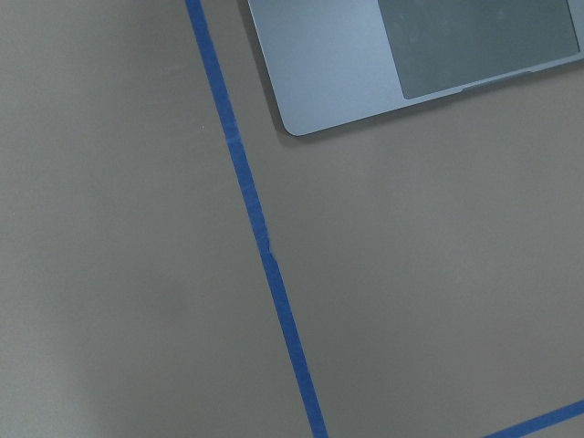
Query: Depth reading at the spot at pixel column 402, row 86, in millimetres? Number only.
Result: 293
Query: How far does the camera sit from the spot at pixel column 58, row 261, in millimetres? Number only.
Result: 278
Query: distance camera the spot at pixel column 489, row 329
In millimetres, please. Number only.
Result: 309
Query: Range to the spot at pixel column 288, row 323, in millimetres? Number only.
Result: 294
